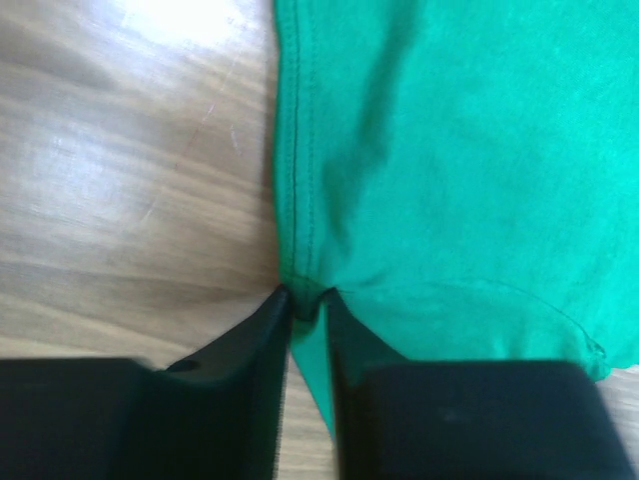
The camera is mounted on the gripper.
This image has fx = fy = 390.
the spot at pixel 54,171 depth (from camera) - 12cm
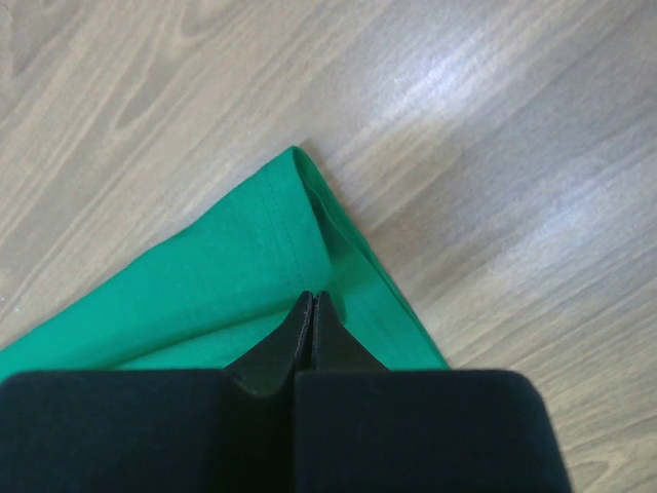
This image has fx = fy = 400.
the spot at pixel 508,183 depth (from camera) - 17cm
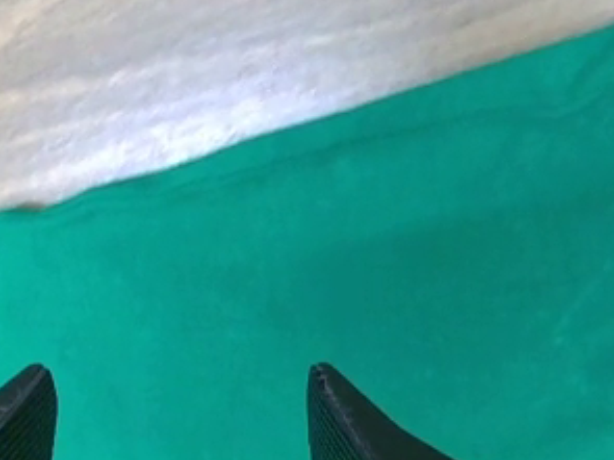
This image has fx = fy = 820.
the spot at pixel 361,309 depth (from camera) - 21cm
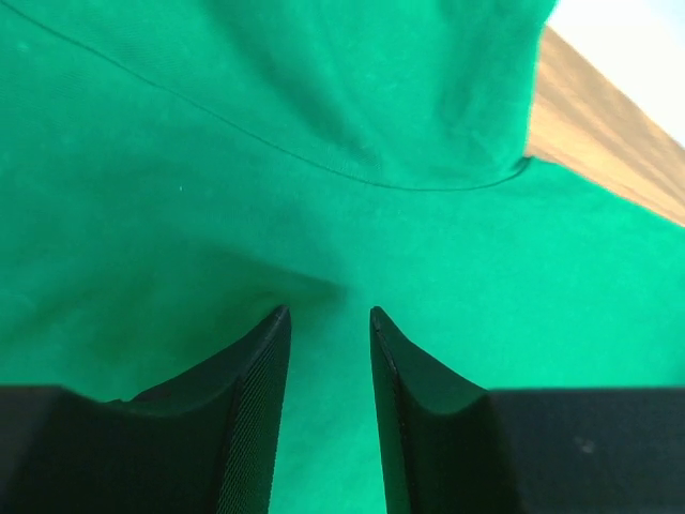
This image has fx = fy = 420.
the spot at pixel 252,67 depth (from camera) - 13cm
